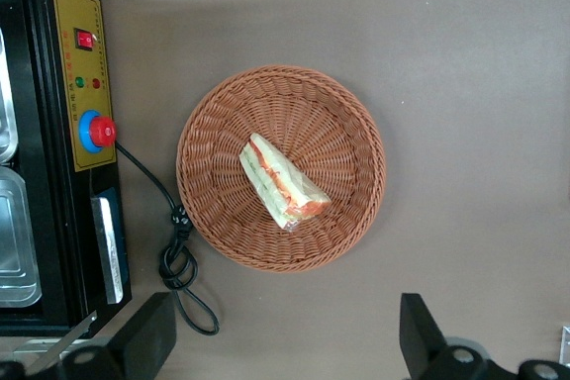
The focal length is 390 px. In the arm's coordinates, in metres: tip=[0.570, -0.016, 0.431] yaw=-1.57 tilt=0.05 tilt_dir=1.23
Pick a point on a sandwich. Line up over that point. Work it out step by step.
Sandwich: pixel (283, 183)
Going straight down, the gripper lands at: (321, 170)
Error right in the image ≈ -0.045 m
Error up in the image ≈ -0.005 m
Image right, in the arm's axes = (cos(yaw), sin(yaw)) = (cos(-1.57), sin(-1.57)) = (0.001, -1.000)
Image up, in the arm's axes = (-sin(yaw), cos(yaw)) = (1.000, 0.001)
Move = error right × image right + error up × image up = -0.045 × (0.001, -1.000) + (-0.005) × (1.000, 0.001) = (-0.005, 0.045) m
Goal = tip + move = (0.570, -0.016) + (-0.005, 0.045) = (0.565, 0.029) m
Length of the move = √((-0.005)² + 0.045²) = 0.045 m
Already lined up (within 0.02 m)? 0.045 ≥ 0.02, so no
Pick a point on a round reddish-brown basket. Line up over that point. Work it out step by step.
Round reddish-brown basket: pixel (219, 221)
Going straight down, the gripper lands at: (321, 170)
Error right in the image ≈ -0.153 m
Error up in the image ≈ -0.075 m
Image right, in the arm's axes = (cos(yaw), sin(yaw)) = (cos(-1.57), sin(-1.57)) = (0.001, -1.000)
Image up, in the arm's axes = (-sin(yaw), cos(yaw)) = (1.000, 0.001)
Move = error right × image right + error up × image up = -0.153 × (0.001, -1.000) + (-0.075) × (1.000, 0.001) = (-0.075, 0.153) m
Goal = tip + move = (0.570, -0.016) + (-0.075, 0.153) = (0.495, 0.137) m
Length of the move = √((-0.075)² + 0.153²) = 0.170 m
Already lined up (within 0.02 m)? 0.170 ≥ 0.02, so no
